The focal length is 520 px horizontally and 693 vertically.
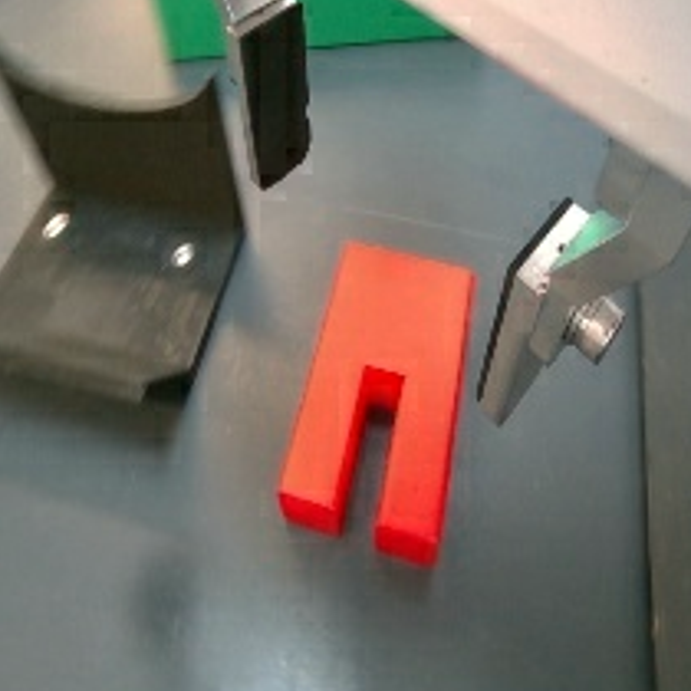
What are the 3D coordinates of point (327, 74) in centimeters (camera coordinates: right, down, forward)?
(-1.2, -13.8, 35.0)

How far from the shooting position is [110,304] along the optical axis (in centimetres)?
26.1

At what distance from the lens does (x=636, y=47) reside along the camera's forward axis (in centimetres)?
6.1

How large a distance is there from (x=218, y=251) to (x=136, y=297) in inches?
1.77

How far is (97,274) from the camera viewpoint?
0.27m

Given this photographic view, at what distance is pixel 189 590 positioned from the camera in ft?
0.67

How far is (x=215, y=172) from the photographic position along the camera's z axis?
0.26 meters

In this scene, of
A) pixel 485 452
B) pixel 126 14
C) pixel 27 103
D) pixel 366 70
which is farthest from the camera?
pixel 126 14

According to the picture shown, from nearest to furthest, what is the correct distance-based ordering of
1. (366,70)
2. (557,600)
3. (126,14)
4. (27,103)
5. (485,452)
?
1. (557,600)
2. (485,452)
3. (27,103)
4. (366,70)
5. (126,14)

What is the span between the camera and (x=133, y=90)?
35.1cm

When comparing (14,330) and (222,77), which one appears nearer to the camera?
(14,330)

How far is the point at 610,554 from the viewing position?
0.20m

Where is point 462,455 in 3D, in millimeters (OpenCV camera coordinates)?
(51, 36, 225)

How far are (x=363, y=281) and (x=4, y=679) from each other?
0.19 m

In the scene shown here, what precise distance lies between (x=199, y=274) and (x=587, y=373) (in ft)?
0.64

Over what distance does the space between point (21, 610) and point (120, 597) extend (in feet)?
0.13

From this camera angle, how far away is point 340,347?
0.733 ft

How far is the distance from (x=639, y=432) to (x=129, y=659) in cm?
22.5

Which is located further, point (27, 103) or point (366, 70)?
point (366, 70)

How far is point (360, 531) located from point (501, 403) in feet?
0.33

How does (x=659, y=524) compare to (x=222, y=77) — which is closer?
(x=659, y=524)

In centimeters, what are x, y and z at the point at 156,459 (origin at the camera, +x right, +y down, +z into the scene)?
(-8.5, 3.8, 23.0)

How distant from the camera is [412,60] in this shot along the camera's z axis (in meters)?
0.35
